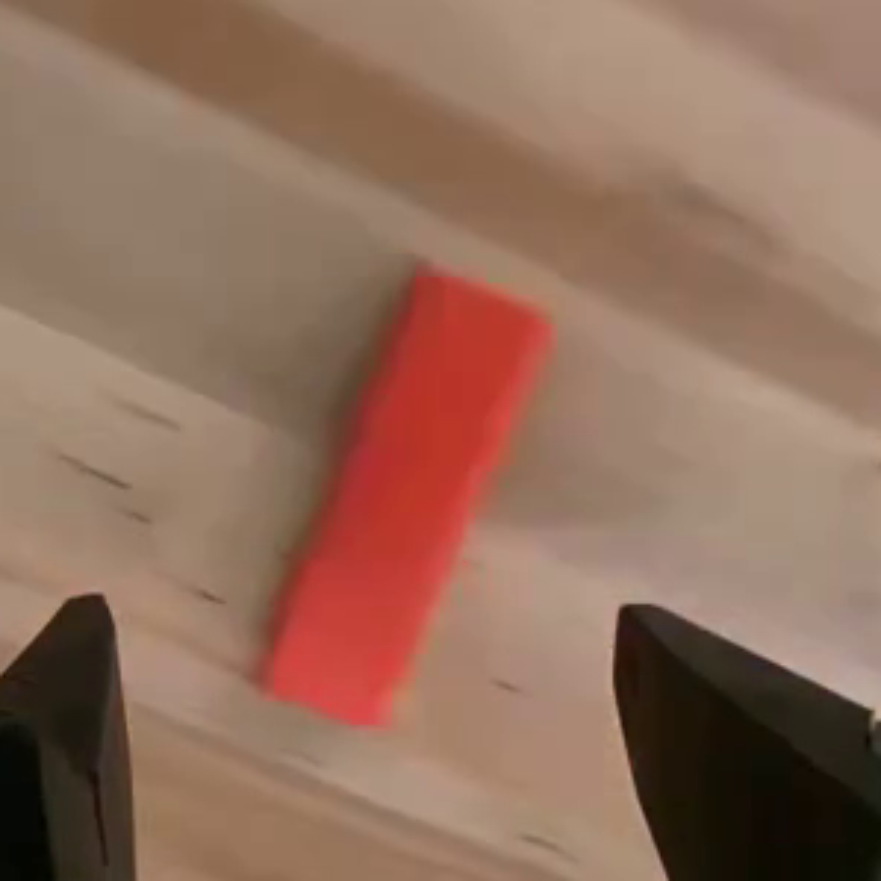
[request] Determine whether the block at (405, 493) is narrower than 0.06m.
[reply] yes
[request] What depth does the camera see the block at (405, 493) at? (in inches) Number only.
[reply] 6.9
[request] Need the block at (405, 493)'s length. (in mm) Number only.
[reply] 86
